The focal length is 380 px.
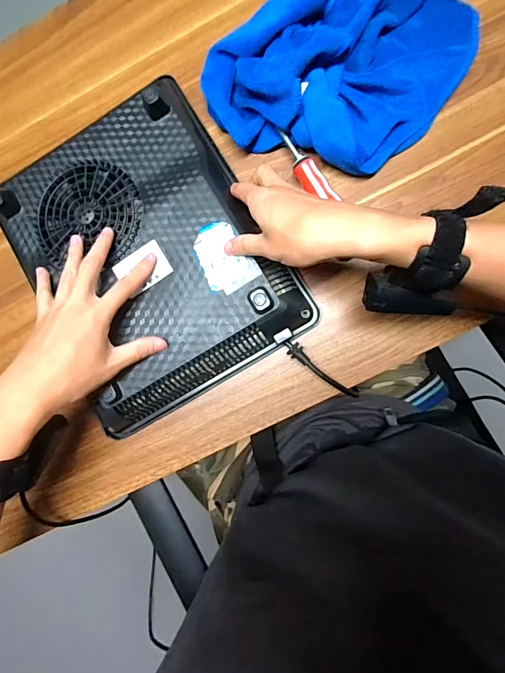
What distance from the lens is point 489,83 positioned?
1.356 ft

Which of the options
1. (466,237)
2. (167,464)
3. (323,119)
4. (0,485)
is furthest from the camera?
(167,464)

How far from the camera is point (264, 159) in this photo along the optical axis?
1.416ft

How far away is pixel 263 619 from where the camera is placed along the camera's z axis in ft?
0.96

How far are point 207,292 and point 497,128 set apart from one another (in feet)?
1.18

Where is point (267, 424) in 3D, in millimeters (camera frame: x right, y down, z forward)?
(14, 93, 436)

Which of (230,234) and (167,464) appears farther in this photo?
(167,464)

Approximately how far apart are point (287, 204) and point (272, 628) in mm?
310

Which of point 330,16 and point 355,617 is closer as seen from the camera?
point 355,617

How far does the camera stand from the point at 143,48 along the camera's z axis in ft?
1.46

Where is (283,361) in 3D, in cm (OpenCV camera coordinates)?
(3.2, 2.4, 42.8)

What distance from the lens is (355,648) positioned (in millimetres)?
268

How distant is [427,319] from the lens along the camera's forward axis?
417 mm

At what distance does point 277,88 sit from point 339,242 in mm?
200

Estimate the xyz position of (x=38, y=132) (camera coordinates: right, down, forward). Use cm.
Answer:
(-27.6, -26.3, 45.2)

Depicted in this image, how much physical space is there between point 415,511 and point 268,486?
21.5 cm

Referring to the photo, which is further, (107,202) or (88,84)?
(88,84)

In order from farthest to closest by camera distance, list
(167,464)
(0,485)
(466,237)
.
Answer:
(167,464) → (0,485) → (466,237)

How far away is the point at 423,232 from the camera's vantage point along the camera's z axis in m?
0.27

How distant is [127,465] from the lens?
1.482ft

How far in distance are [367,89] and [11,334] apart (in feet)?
1.65

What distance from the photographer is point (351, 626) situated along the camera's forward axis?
28.0 centimetres

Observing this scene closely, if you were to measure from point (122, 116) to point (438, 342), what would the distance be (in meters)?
0.43
